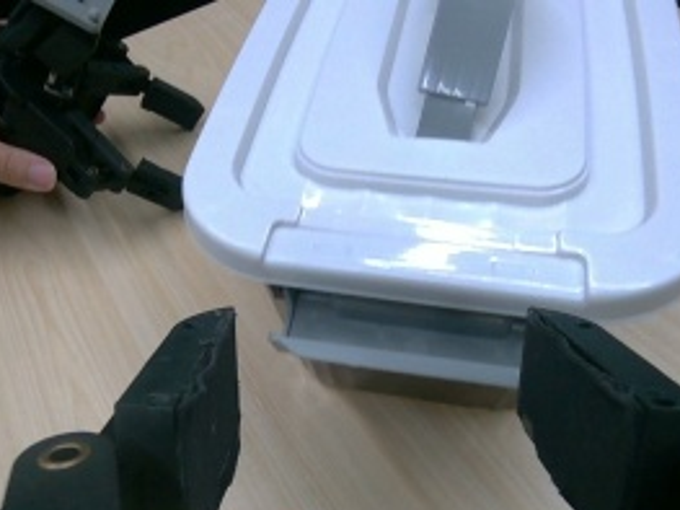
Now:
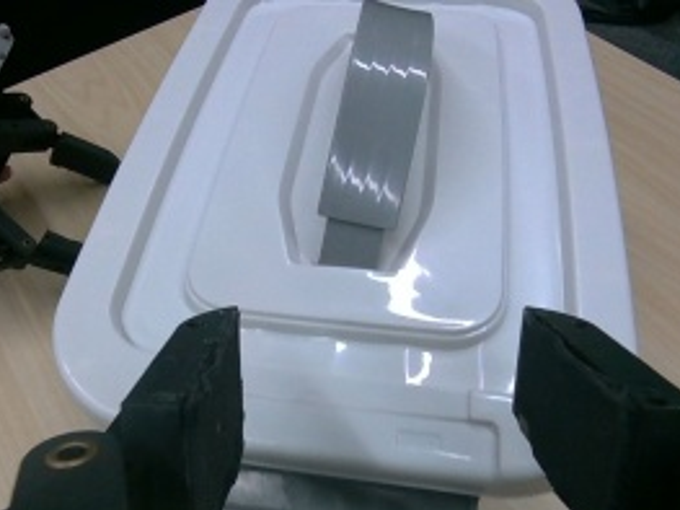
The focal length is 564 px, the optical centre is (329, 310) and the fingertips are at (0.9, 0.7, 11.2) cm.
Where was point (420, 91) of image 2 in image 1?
out of view
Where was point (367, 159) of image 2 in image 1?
[464, 43]
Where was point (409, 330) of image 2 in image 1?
[497, 186]
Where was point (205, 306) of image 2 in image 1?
[314, 168]
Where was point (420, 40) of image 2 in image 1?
out of view
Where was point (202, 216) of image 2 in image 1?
[309, 100]
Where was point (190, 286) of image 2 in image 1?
[301, 152]
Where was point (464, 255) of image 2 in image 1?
[548, 128]
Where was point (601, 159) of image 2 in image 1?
[678, 55]
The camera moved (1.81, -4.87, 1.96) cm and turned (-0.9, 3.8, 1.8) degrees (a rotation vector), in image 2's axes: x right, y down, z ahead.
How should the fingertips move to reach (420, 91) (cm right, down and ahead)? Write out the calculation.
Same point in image 1: out of view, so can't triangulate
Depth by eye ≈ 16.8 cm
Right of the camera = (x - centre x) * depth / focal length = (420 - 329) * 16.8 / 564 = 2.7 cm
Down from the camera = (y - centre y) * depth / focal length = (91 - 310) * 16.8 / 564 = -6.5 cm
Offset = (right, down, depth) - fingertips = (2.7, -6.5, 16.8) - (0.9, 0.7, 11.2) = (1.8, -7.2, 5.6) cm
Between the fingers? no
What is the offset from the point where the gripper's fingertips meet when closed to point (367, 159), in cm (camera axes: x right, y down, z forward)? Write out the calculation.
Same point in image 1: (464, 43)
Lens distortion: small
With the camera's turn undone = (464, 43) rotated by (0.9, -3.8, -1.8) degrees = (417, 32)
Shift in y = 32 - 159 = -127 px
Pixels from centre = 32 - 310 = -278 px
Depth = (focal length * move down - pixels from centre * move ahead) / shift = (564 * (-4.87) - (-278) * 1.96) / (-127) = (-2746.68 - (-544.88)) / (-127) = -2201.8 / (-127) = 17.3 cm
Right of the camera = (x - centre x) * depth / focal length = (367 - 329) * 17.3 / 564 = 1.2 cm
Down from the camera = (y - centre y) * depth / focal length = (159 - 310) * 17.3 / 564 = -4.6 cm
Offset = (right, down, depth) - fingertips = (1.2, -4.6, 17.3) - (0.9, 0.7, 11.2) = (0.3, -5.3, 6.1) cm
Between the fingers? no
